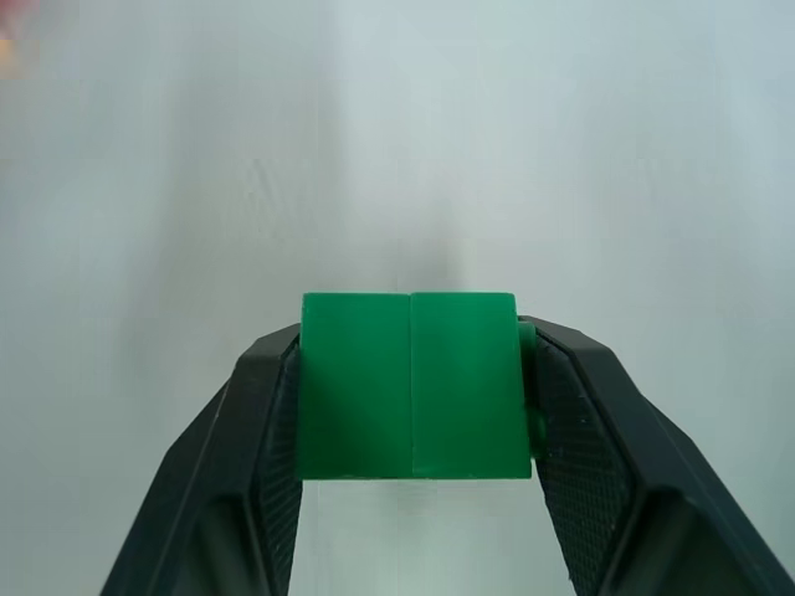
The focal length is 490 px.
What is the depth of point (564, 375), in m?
0.073
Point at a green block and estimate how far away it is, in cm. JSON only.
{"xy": [467, 390], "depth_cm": 8.1}
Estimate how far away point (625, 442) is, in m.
0.060
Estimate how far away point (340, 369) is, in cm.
8.2
